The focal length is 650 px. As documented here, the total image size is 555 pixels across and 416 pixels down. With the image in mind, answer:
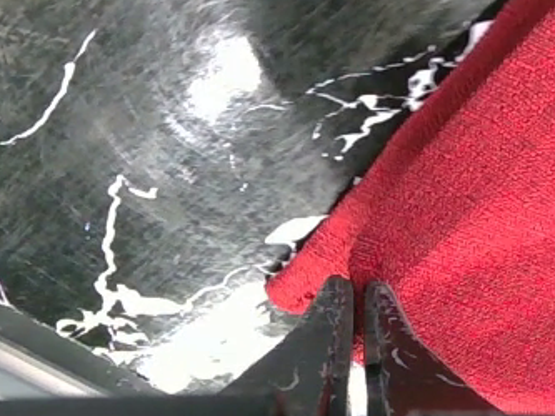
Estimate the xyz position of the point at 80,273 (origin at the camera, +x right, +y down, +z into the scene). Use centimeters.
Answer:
(-5.5, 1.9, 19.3)

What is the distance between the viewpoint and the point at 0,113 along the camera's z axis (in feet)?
0.53

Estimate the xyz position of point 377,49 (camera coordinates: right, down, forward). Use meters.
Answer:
(0.022, -0.036, 0.144)

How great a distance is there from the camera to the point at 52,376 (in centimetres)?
23.5

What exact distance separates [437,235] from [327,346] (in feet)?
0.23

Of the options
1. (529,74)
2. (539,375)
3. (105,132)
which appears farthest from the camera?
(539,375)

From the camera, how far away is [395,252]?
0.17m

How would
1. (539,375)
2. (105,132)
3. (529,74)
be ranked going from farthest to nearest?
1. (539,375)
2. (105,132)
3. (529,74)

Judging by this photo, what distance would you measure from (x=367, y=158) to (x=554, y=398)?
0.10 meters

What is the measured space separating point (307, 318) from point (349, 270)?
0.06 metres

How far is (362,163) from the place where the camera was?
0.536ft

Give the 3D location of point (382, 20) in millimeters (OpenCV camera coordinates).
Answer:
(23, -41, 139)

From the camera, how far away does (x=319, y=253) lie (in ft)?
0.59

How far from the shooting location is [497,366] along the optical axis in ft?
0.61

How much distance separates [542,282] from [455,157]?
47 mm

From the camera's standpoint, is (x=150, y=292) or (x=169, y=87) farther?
(x=150, y=292)

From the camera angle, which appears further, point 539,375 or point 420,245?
point 539,375

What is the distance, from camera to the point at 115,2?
0.14 meters

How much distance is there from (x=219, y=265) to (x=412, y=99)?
0.07 m

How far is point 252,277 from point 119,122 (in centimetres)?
5.9

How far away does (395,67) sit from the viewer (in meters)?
0.15

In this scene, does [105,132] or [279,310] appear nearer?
[105,132]

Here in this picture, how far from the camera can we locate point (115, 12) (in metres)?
0.14
